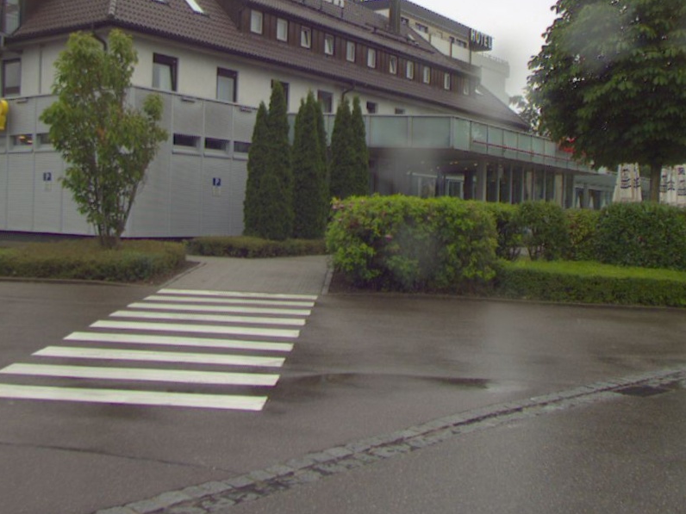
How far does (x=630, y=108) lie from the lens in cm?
1926

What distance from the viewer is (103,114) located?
580 inches

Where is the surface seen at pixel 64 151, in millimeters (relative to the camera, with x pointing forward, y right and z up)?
(15108, -5093, 1834)

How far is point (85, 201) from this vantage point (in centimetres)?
1496

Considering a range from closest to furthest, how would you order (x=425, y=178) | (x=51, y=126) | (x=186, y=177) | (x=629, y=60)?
(x=51, y=126)
(x=629, y=60)
(x=186, y=177)
(x=425, y=178)

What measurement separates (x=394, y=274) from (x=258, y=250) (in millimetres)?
5735

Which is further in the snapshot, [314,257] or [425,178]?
[425,178]

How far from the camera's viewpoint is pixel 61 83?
1442 centimetres

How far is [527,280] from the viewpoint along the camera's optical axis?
13.4m

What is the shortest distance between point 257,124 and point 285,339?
11641 mm

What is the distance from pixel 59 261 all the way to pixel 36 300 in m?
2.83

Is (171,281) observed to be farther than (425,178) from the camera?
No

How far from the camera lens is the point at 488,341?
31.0 feet

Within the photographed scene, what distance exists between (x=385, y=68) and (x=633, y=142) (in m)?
22.2

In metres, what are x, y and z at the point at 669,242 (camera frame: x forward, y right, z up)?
(15.63, 5.59, 0.27)

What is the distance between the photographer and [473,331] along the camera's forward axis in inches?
398

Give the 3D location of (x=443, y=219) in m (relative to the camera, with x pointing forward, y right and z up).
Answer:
(13.37, 1.50, 0.58)

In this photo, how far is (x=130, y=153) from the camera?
48.5ft

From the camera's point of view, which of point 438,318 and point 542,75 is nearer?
point 438,318

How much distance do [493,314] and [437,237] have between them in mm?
2335

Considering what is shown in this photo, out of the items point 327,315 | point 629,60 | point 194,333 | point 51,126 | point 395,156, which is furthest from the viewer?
point 395,156

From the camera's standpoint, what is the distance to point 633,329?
10809 millimetres

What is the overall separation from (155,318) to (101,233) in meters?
5.86
